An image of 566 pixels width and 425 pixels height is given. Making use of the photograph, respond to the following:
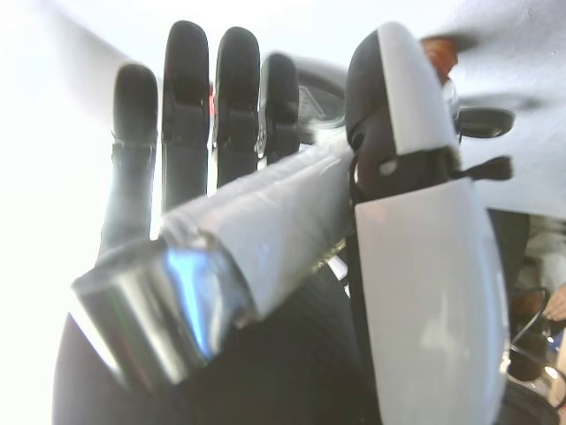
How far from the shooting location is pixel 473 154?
342 mm

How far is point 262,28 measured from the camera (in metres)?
0.22

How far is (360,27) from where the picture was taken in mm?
195

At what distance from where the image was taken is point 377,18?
182 mm

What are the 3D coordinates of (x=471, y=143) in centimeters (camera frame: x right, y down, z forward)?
(21.6, -9.7, 31.7)

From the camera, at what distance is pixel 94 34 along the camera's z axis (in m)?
0.28

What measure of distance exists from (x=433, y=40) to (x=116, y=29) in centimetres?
29.0

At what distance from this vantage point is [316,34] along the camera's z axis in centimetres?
21.3

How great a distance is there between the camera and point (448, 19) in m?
0.17

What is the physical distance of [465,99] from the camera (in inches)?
9.46

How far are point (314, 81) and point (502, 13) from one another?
0.15m

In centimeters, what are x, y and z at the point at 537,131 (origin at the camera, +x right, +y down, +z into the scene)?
(24.5, -9.4, 25.9)

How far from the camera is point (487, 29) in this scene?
16.8 cm

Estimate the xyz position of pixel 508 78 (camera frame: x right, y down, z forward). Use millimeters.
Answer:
(170, -114, 203)

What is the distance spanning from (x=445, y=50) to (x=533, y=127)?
0.15 m

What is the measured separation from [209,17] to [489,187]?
46.4 centimetres
